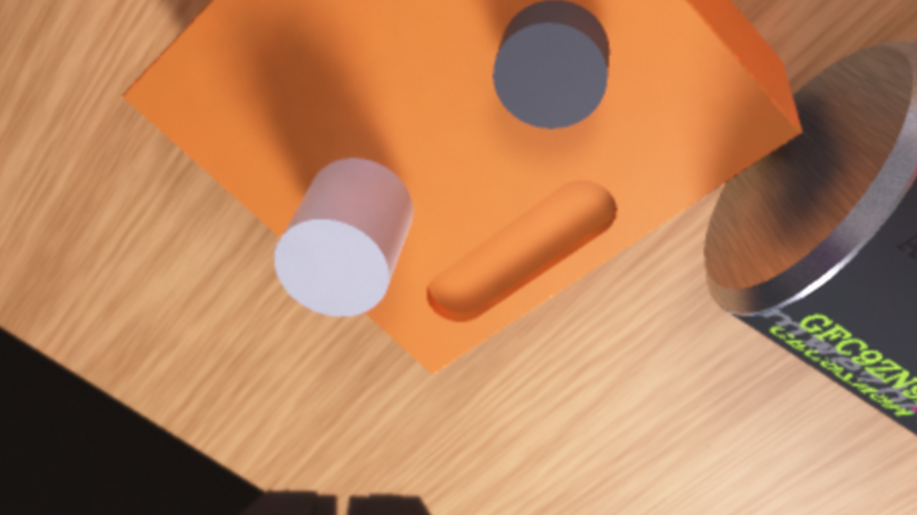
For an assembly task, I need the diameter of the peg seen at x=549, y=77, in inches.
1

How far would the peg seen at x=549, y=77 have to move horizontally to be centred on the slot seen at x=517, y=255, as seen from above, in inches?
2

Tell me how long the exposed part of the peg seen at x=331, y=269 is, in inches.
1

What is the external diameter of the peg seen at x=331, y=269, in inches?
1

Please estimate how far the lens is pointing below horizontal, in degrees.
55

